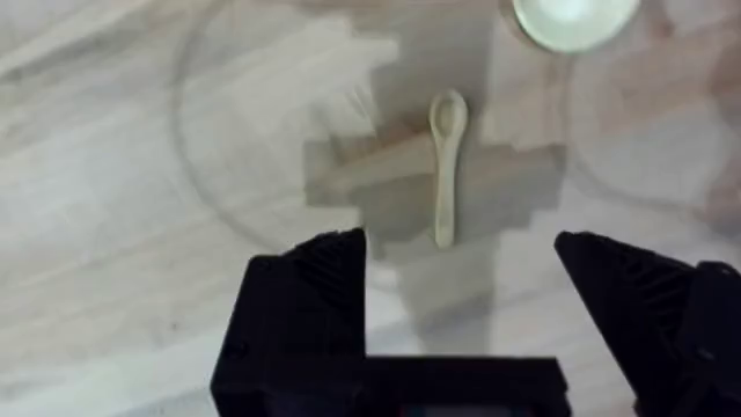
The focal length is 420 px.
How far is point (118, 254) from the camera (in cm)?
32.3
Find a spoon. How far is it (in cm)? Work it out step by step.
Position in the image: (448, 110)
Edges: (449, 90), (449, 246)
Apparent size = 246 - 90 = 156 px
Physical size: about 11.4 cm
Depth = focal length * physical size / apparent size = 420 * 11.4 / 156 = 30.7 cm
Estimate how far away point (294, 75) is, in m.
0.28
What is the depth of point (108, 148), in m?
0.29
